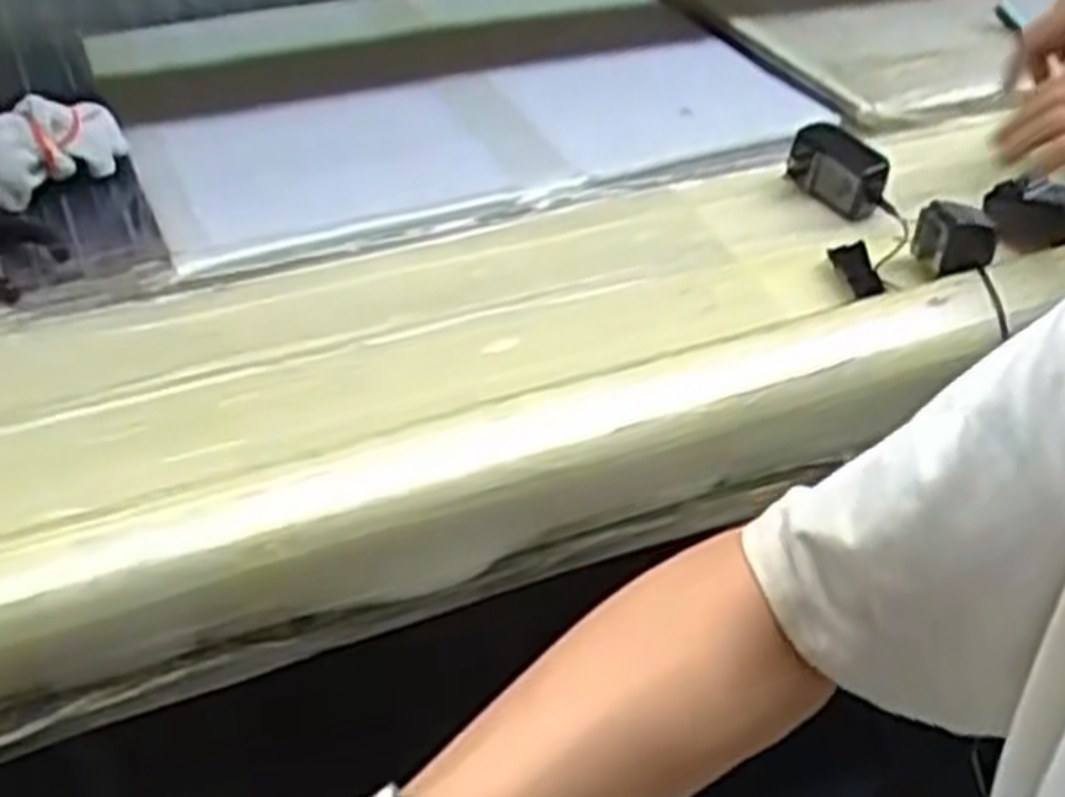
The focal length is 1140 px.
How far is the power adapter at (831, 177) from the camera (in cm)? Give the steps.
Edges: (792, 141), (881, 198)
True size ≈ 7.2 cm
Size in the image = √((881 − 792)² + (198 − 141)²) = 106 px
Distance from the camera = focal length × true size / size in the image = 1140 × 7.2 / 106 = 77.4 cm
